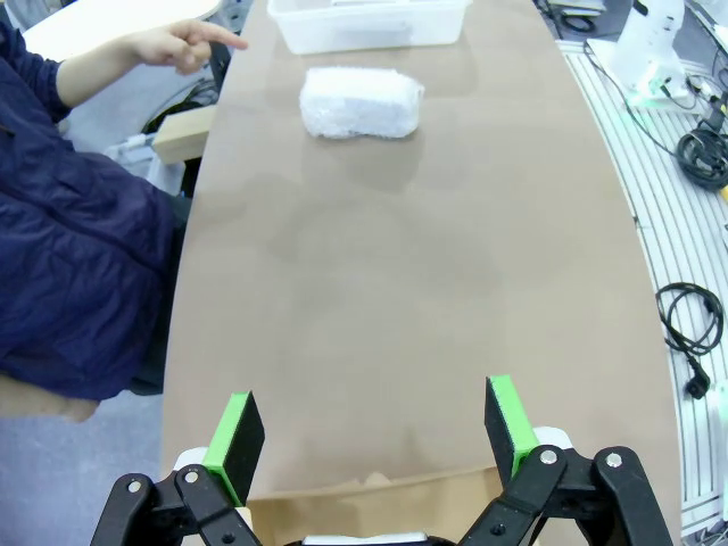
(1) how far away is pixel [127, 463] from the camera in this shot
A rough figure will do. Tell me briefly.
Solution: 1272 millimetres.
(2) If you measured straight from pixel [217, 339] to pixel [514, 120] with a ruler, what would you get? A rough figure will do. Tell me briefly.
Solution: Around 496 millimetres, point to point.
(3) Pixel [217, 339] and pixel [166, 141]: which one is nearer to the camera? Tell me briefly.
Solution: Looks like pixel [217, 339].
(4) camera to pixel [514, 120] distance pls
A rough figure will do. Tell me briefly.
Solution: Close to 543 millimetres.
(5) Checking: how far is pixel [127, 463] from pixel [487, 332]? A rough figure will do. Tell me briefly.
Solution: It's about 1481 millimetres.
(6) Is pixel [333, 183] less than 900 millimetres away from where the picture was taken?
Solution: Yep.
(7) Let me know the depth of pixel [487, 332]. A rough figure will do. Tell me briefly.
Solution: About 432 millimetres from the camera.
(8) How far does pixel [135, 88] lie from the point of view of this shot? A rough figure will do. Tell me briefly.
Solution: Depth: 2085 millimetres.
